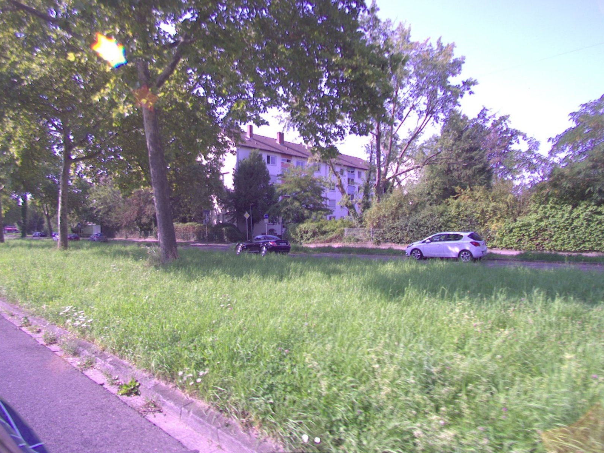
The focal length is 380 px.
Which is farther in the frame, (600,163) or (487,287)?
(600,163)

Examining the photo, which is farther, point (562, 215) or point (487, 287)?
point (562, 215)

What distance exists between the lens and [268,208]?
4539 centimetres

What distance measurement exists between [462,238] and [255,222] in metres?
33.8

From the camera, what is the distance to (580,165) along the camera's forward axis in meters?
18.5

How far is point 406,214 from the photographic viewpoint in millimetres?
27271

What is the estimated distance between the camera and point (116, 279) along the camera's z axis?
850cm

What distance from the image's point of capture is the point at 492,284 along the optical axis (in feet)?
21.1

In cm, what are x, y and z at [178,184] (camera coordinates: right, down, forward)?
(-1420, -469, 4343)

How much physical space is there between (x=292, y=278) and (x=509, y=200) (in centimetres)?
1979

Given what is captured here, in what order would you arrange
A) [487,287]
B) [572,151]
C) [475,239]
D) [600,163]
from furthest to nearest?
[572,151] > [600,163] > [475,239] > [487,287]

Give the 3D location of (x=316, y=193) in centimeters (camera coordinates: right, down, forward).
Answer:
(156, -343, 4020)

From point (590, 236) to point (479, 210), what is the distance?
229 inches

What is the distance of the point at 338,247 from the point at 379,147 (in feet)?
27.7

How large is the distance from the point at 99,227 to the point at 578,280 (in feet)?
253

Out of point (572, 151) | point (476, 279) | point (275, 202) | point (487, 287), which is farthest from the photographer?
point (275, 202)

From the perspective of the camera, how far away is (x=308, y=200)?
3848cm

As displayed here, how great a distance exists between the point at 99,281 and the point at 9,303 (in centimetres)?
168

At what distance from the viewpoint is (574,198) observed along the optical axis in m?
21.5

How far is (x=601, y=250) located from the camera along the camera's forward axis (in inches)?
776

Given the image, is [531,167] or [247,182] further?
[247,182]

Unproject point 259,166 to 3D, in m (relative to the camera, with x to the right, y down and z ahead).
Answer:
(-5.43, -7.50, 48.26)

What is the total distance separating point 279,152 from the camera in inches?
2163
